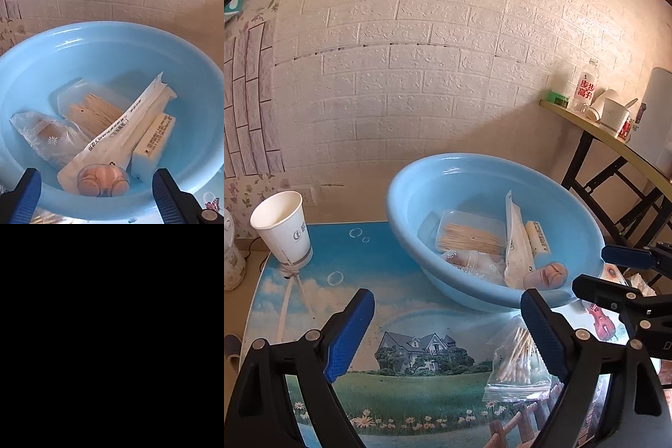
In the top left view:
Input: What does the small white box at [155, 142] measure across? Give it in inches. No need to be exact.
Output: 1
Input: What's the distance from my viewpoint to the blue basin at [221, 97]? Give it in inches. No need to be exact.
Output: 7
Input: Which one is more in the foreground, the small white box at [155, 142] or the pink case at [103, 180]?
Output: pink case
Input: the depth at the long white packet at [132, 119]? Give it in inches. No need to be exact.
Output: 9
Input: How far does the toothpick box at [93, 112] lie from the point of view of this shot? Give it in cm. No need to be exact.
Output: 28
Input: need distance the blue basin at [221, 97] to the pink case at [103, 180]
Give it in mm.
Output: 133
